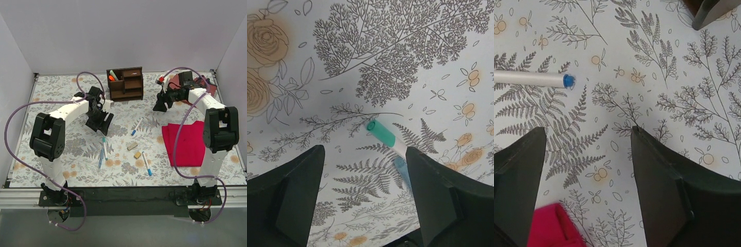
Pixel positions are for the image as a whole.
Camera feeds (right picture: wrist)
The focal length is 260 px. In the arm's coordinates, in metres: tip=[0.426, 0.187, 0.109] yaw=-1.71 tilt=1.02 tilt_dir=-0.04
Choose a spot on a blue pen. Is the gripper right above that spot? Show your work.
Blue pen: pixel (514, 76)
Where the gripper would land: (604, 134)
Error right in the picture ≈ -0.086 m
Error up in the picture ≈ 0.055 m
Picture right, in the arm's axes = (cos(yaw), sin(yaw)) = (cos(-1.71), sin(-1.71)) = (-0.139, -0.990)
Picture up, in the arm's axes = (-sin(yaw), cos(yaw)) = (0.990, -0.139)
Move = error right · picture right + error up · picture up = -0.086 · (-0.139, -0.990) + 0.055 · (0.990, -0.139) = (0.066, 0.077) m
Target = tip + move = (0.426, 0.187) + (0.066, 0.077) = (0.492, 0.264) m
Length of the move = √(0.066² + 0.077²) = 0.101 m
Lined up (within 0.02 m)? 0.101 ≥ 0.02, so no
